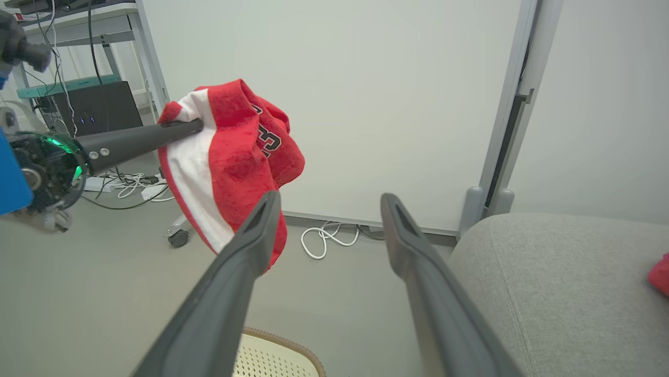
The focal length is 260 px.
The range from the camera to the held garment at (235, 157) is 182 mm.
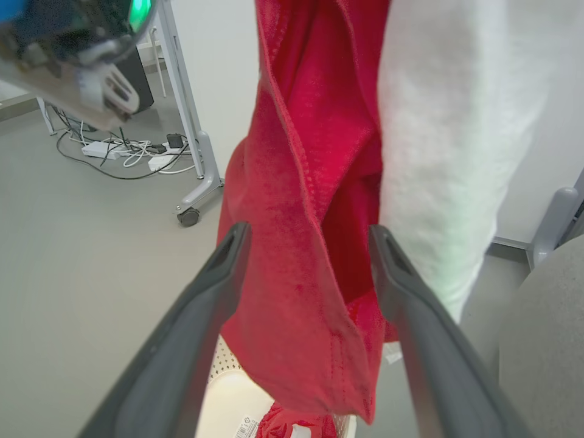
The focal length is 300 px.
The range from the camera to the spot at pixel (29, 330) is 695 mm.
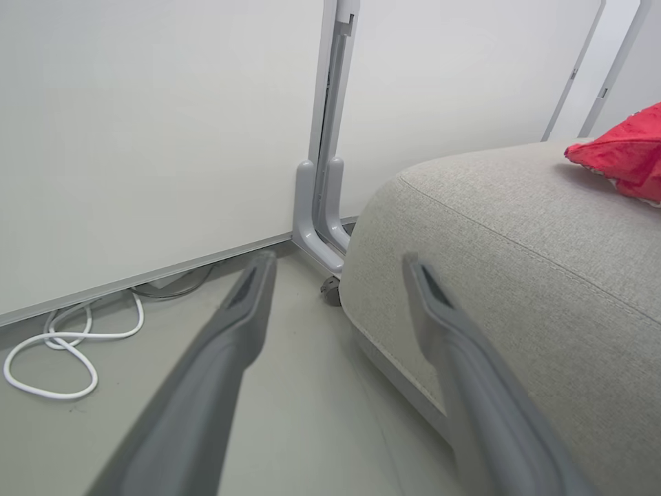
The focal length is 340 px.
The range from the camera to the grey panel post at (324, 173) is 718 mm.
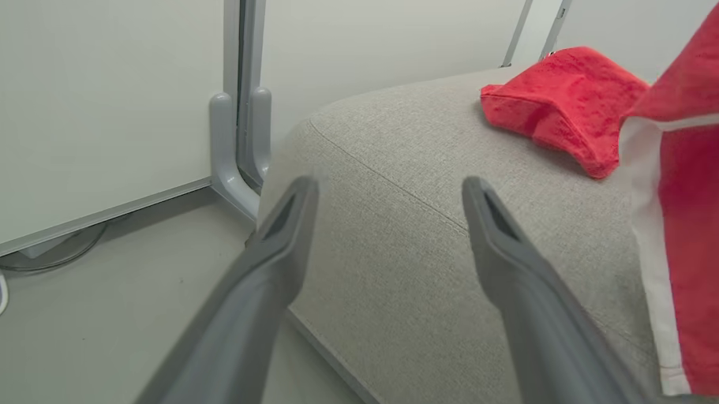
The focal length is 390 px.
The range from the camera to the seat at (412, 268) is 328 mm.
